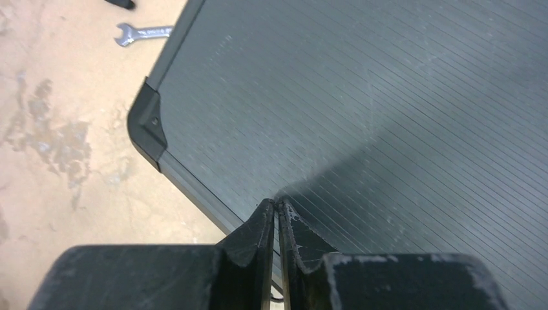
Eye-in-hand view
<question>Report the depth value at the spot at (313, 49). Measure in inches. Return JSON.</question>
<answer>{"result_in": 5.4}</answer>
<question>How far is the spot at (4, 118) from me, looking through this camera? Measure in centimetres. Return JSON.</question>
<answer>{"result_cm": 39.4}</answer>
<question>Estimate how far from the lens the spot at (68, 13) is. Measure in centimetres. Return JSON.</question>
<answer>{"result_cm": 33.7}</answer>
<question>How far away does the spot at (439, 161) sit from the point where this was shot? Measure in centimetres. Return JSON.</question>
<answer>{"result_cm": 12.3}</answer>
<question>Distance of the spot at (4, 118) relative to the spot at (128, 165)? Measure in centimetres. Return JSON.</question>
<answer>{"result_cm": 23.8}</answer>
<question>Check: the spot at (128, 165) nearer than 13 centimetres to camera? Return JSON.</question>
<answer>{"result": false}</answer>
